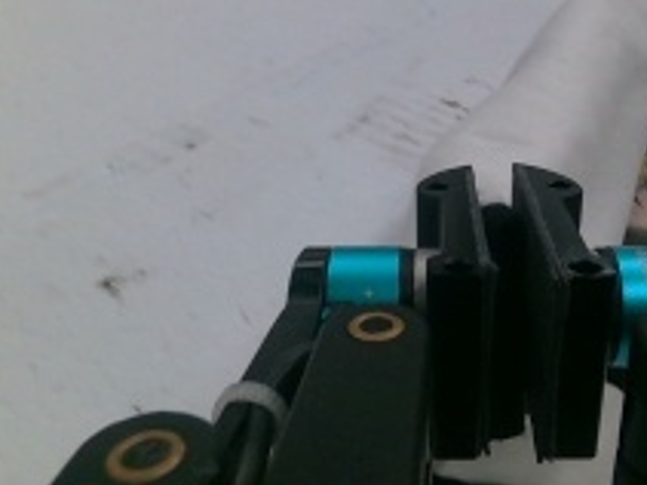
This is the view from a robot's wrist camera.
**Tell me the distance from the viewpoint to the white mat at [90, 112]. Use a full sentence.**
The white mat at [90, 112] lies at roughly 26.6cm from the camera.

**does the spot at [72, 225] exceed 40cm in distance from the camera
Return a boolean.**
false

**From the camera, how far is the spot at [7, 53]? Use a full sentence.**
The camera sees the spot at [7, 53] at a depth of 29.2cm.

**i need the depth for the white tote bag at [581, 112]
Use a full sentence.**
Looking through the camera, the white tote bag at [581, 112] is about 19.1cm away.

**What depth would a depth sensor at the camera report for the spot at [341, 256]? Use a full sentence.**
The z-distance from the camera to the spot at [341, 256] is 9.3cm.

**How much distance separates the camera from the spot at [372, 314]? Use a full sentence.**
The depth of the spot at [372, 314] is 7.4cm.

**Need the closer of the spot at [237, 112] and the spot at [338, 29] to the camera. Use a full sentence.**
Of the spot at [237, 112] and the spot at [338, 29], the one in front from the camera's view is the spot at [237, 112].

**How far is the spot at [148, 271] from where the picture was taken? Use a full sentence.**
Measured from the camera, the spot at [148, 271] is 20.2cm away.

